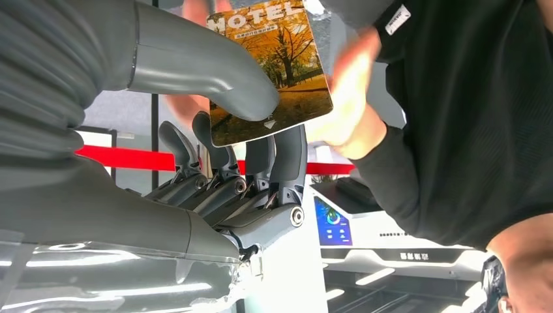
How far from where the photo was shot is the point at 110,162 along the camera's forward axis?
611 millimetres

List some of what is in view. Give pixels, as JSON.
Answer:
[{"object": "card", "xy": [274, 72]}]
